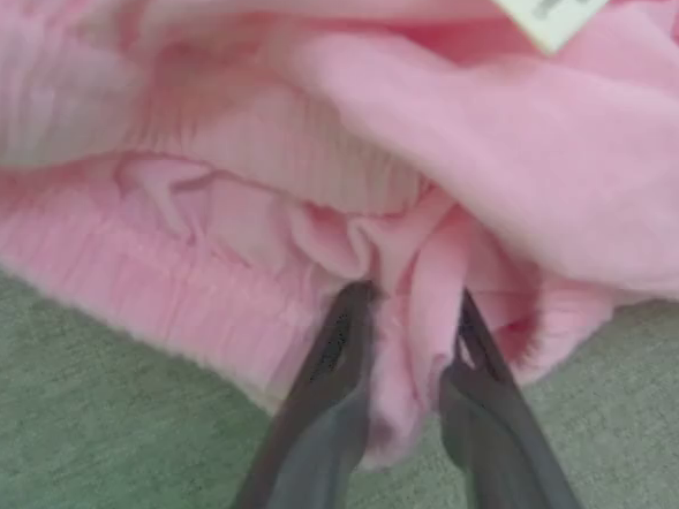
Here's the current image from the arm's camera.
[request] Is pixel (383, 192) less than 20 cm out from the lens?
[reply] Yes.
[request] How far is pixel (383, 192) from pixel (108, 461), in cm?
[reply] Approximately 7.0 cm.
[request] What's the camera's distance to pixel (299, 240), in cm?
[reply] Approximately 11.0 cm.
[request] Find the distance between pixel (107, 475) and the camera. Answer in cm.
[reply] Approximately 10.4 cm.
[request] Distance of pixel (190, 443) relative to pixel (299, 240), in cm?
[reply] Approximately 4.4 cm.
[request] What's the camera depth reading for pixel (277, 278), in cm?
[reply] Approximately 11.2 cm.
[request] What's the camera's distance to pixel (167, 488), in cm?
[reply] Approximately 10.6 cm.
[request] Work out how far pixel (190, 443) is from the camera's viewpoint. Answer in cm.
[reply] Approximately 10.8 cm.
